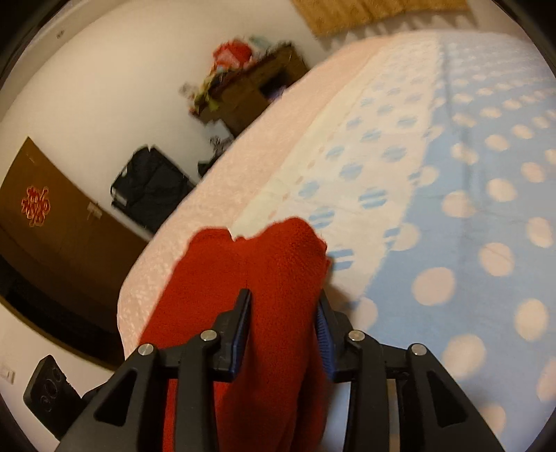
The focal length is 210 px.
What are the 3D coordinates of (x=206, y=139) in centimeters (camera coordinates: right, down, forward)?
(-70.0, -95.7, 180.2)

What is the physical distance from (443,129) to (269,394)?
26.7 centimetres

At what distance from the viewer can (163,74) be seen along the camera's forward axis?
1.31 meters

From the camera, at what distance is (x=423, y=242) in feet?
0.38

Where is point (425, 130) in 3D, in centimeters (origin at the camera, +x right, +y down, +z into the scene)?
(15.7, -11.7, 16.9)

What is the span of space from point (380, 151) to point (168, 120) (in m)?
1.98

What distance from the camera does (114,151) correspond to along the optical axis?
4.212 ft

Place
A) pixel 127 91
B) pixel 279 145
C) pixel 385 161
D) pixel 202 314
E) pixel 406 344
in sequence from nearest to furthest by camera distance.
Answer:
pixel 406 344 → pixel 202 314 → pixel 385 161 → pixel 279 145 → pixel 127 91

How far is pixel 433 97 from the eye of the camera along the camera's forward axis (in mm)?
186

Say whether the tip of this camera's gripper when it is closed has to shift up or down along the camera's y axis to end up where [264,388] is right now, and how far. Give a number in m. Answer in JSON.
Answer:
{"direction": "down", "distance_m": 0.029}

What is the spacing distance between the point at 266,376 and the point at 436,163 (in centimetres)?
20.1

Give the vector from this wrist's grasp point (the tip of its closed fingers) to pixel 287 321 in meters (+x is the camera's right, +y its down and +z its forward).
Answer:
(0.002, 0.000, -0.039)

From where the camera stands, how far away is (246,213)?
0.856 feet

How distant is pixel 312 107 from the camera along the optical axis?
371 mm

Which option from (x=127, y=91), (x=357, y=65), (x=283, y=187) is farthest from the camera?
(x=127, y=91)

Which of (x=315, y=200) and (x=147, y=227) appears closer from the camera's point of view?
(x=315, y=200)

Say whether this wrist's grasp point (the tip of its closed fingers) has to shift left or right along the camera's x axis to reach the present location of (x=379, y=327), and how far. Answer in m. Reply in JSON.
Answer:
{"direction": "right", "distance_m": 0.055}

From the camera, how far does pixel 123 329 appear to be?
268 millimetres

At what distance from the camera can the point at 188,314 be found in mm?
138

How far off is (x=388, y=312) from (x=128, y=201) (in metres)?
1.82

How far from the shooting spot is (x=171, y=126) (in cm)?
154.7

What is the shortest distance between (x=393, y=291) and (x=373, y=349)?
0.193ft

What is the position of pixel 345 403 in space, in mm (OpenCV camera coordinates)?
(35, 89, 86)

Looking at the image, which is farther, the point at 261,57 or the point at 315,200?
the point at 261,57

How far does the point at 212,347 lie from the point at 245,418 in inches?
1.74

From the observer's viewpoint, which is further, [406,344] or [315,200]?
[315,200]

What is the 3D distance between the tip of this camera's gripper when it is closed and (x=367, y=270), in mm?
59
